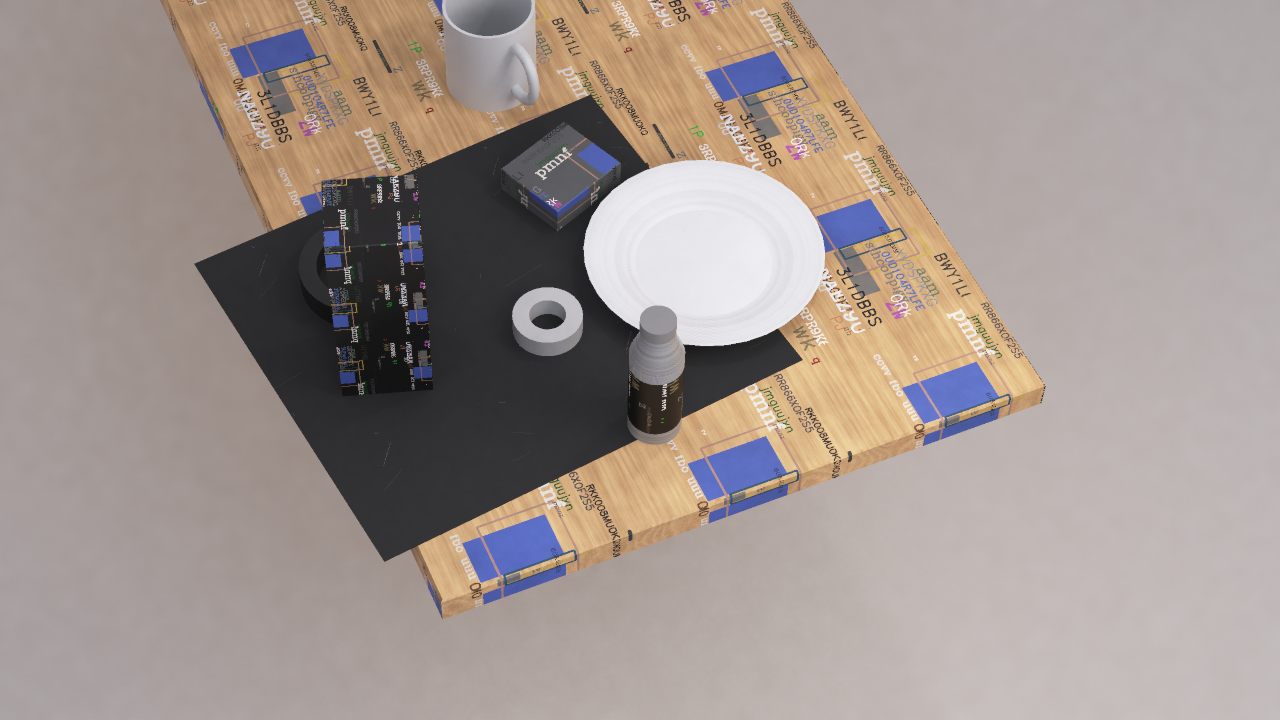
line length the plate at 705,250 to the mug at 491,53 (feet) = 1
